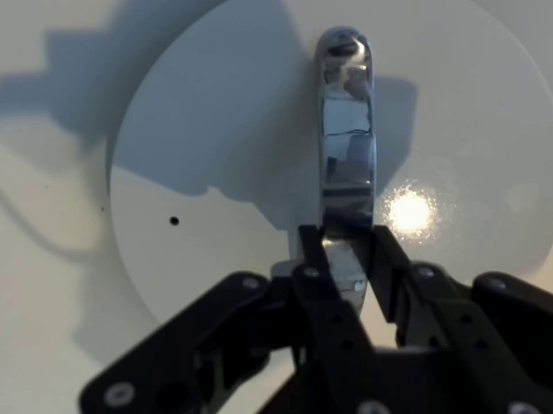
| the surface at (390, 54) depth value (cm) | 17.1 |
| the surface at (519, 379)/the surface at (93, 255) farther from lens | surface at (93, 255) |
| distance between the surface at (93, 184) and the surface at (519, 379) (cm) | 18.5 |
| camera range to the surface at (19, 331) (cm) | 23.0 |
